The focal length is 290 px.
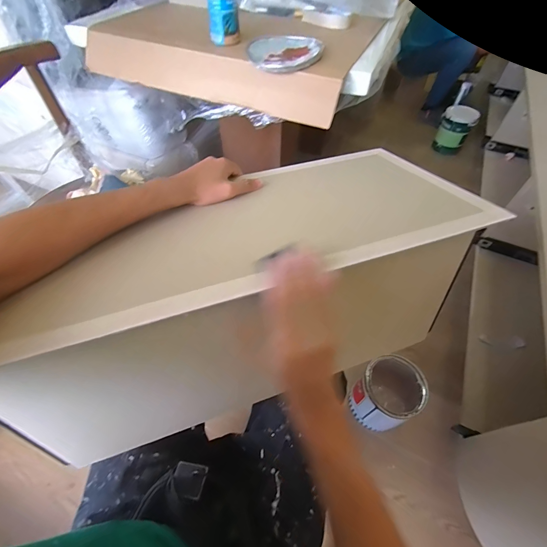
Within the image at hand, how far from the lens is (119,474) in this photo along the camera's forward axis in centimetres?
47.4

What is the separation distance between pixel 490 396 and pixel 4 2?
1463mm

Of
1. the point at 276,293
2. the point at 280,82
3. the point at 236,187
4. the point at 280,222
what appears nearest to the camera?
the point at 276,293

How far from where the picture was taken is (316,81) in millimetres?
547

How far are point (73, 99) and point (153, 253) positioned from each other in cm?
79.5

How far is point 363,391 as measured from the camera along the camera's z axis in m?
0.795

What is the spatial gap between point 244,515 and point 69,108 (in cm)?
108.7

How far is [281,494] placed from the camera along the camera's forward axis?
45.9 cm

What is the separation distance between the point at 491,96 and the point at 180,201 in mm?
2195

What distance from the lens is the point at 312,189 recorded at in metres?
0.523

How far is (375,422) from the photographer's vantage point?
0.828 meters

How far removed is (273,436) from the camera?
50.4 centimetres

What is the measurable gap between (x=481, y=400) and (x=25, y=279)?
898 millimetres

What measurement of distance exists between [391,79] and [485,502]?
7.283 feet

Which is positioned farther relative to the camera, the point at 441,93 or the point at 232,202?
the point at 441,93

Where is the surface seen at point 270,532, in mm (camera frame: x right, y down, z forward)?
(-4, 389, 435)

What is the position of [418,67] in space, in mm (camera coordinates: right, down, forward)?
(929, -1319, 1850)

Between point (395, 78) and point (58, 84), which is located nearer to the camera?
point (58, 84)

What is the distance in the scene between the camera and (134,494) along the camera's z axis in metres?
0.467

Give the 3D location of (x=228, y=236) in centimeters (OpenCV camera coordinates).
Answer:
(-7.2, -6.0, 46.8)

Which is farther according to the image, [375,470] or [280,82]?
[375,470]

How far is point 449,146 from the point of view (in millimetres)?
1720

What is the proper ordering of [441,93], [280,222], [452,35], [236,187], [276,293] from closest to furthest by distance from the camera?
1. [276,293]
2. [236,187]
3. [280,222]
4. [452,35]
5. [441,93]
